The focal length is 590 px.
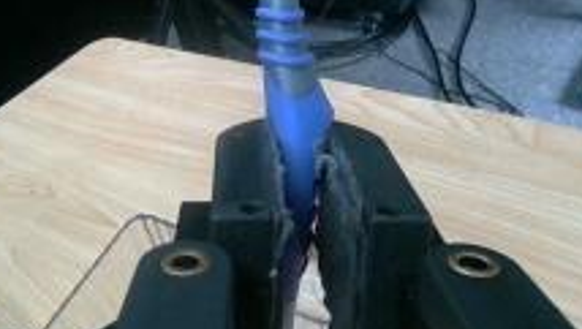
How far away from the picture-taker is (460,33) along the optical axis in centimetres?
165.1

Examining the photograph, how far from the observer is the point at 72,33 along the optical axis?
4.361 ft

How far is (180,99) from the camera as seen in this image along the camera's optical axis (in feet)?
1.641

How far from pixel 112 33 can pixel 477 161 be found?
1256mm

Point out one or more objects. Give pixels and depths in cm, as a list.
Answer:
- smooth blue-grey toothbrush (289, 66): 9.7 cm

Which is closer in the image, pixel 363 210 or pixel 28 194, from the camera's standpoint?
pixel 363 210

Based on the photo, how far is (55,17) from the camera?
127.6cm

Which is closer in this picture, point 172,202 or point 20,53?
point 172,202

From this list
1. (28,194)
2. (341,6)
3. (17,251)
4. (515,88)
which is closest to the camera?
(17,251)

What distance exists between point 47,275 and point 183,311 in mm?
342

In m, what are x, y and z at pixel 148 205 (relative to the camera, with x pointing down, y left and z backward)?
(0.028, 0.099, -0.403)

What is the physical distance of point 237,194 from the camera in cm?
8.2

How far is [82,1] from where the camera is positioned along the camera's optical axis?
1.339 metres

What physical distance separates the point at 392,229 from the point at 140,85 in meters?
0.487

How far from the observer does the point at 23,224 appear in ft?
1.346

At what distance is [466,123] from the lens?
40.8 cm

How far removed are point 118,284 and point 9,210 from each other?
0.822 ft

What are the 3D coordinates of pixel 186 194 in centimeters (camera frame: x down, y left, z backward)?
(2.1, 7.3, -40.4)
